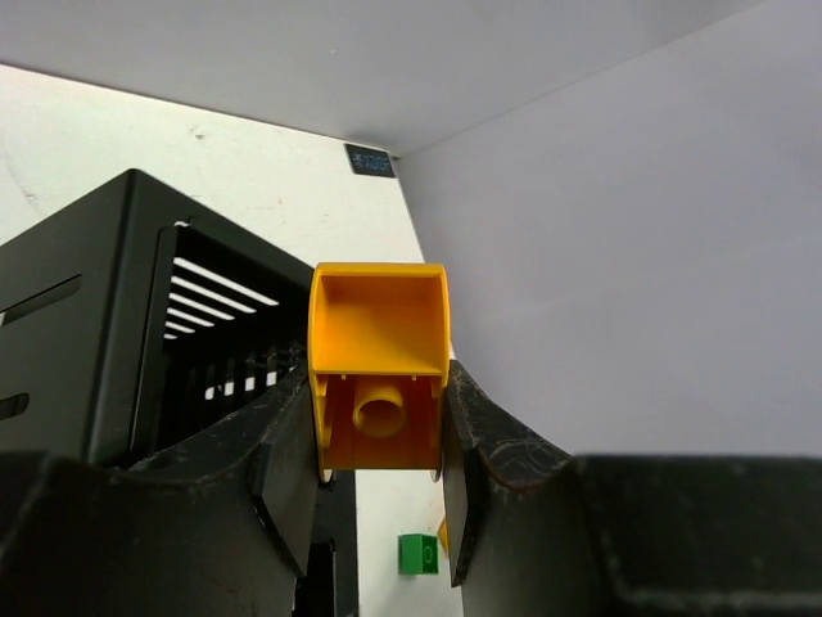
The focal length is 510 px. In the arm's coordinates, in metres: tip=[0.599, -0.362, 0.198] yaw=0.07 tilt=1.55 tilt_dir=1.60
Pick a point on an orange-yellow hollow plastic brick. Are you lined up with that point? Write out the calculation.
Orange-yellow hollow plastic brick: at (380, 337)
Where the gripper would land if lowered straight down: (54, 467)
Gap right in the picture ≈ -0.023 m, ignoring height (the point only appears right of the landing spot because of the viewpoint)
Gap up in the picture ≈ -0.006 m, ignoring height (the point only appears above the landing spot because of the viewpoint)
Picture right, in the arm's axes = (cos(yaw), sin(yaw)) = (cos(0.07), sin(0.07)) = (0.998, 0.070)
Picture up, in the arm's axes = (-sin(yaw), cos(yaw)) = (-0.070, 0.998)
Move = gap right × picture right + gap up × picture up = -0.023 × (0.998, 0.070) + (-0.006) × (-0.070, 0.998) = (-0.023, -0.008) m
Target = tip + move = (0.599, -0.362) + (-0.023, -0.008) = (0.576, -0.370) m
Distance to move = √((-0.023)² + (-0.008)²) = 0.024 m
Lined up (within 0.02 m)? 0.024 ≥ 0.02, so no
